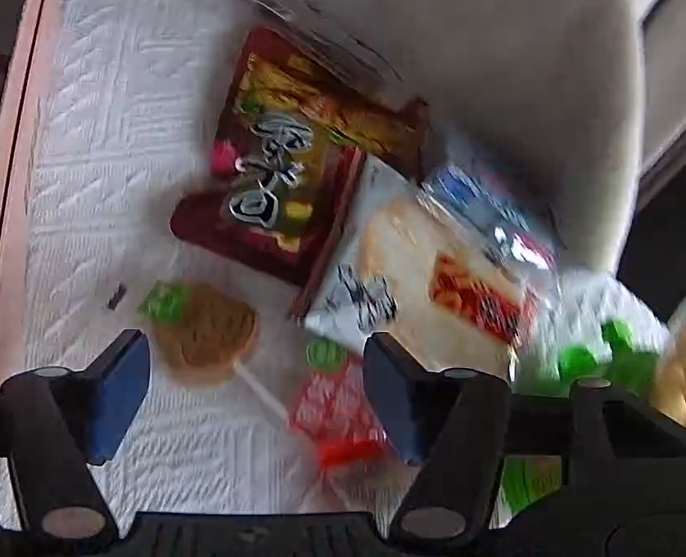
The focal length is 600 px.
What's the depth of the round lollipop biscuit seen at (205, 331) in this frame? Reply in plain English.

It's about 8.0 inches away.

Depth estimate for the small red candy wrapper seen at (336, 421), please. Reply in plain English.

8.0 inches or so.

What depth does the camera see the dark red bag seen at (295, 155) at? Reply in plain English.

I'd say 9.3 inches.

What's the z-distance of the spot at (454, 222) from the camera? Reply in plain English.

I'd say 9.4 inches.

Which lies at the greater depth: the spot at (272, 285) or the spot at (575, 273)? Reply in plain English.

The spot at (575, 273) sits farther back.

